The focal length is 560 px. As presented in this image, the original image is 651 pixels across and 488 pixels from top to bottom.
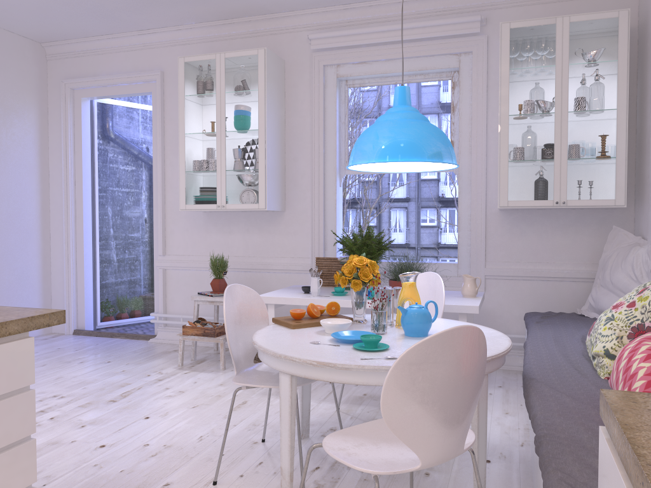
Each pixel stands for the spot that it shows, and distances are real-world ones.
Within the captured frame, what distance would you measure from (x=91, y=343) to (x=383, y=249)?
9.76ft

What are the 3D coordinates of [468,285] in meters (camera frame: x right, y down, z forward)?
(0.98, 0.29, 3.86)

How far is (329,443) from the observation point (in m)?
1.75

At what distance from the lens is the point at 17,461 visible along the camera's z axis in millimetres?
1696

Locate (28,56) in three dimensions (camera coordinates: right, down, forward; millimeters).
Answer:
(-2896, -1824, 5494)

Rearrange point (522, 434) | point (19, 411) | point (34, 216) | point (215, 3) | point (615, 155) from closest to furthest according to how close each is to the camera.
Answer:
point (19, 411), point (522, 434), point (615, 155), point (215, 3), point (34, 216)

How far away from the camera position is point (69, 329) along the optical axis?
5.72m

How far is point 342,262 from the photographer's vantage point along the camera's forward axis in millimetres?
4328

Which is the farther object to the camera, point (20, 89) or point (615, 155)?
point (20, 89)

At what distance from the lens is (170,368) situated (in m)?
4.38

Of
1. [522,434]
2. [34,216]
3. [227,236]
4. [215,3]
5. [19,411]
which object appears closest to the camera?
[19,411]

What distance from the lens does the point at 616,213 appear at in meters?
4.13

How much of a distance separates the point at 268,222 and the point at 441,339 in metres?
3.60

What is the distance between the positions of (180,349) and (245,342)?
1929 mm

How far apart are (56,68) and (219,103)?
2.17m

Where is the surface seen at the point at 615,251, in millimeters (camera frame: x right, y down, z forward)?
(2002, 55, 3898)

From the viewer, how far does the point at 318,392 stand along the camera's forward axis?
377 centimetres

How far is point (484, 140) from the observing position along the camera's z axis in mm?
4395

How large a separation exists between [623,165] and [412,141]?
195 cm

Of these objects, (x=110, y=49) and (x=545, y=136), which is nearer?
(x=545, y=136)

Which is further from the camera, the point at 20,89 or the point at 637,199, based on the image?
the point at 20,89

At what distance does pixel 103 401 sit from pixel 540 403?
8.85 feet

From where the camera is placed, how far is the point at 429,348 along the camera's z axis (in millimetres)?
1529
